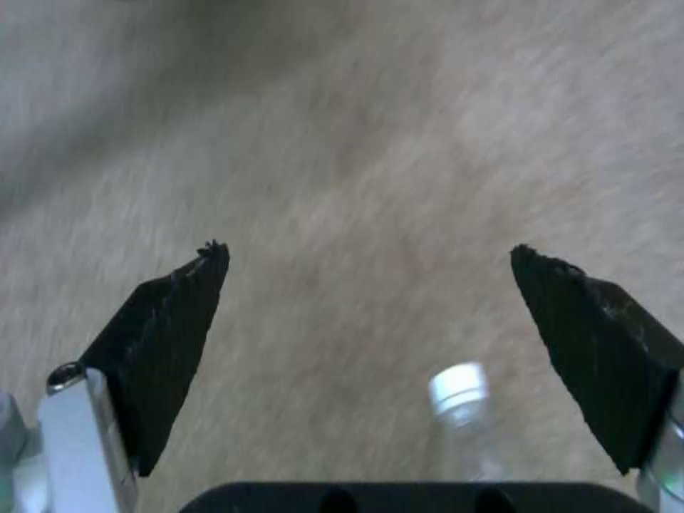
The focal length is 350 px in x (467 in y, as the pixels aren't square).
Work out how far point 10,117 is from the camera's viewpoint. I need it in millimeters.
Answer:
325 millimeters
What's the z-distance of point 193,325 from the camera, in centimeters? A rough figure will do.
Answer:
10 centimeters
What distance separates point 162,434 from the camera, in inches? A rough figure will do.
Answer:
3 inches
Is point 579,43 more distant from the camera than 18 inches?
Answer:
No
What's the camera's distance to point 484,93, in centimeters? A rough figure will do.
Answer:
31 centimeters
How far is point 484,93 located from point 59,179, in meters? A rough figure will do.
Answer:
0.38 meters
